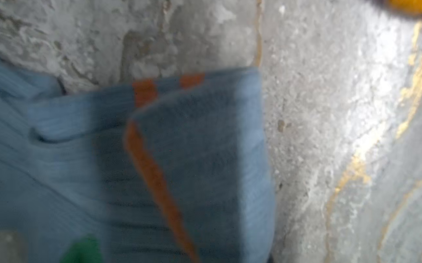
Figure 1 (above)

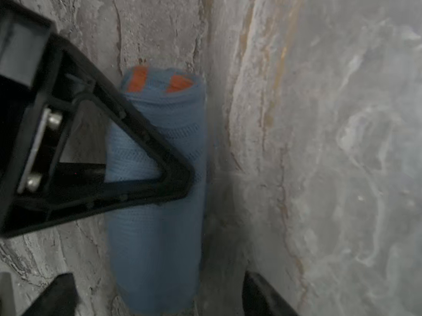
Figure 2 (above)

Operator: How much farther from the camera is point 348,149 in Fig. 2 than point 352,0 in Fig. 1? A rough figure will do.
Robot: 70 mm
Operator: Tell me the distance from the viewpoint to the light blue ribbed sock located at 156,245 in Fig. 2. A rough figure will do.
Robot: 117 mm
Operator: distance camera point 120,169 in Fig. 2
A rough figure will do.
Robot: 107 mm
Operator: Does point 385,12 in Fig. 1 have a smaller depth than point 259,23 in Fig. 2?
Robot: yes
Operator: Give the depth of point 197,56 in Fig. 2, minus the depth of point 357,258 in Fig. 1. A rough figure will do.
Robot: 45 mm
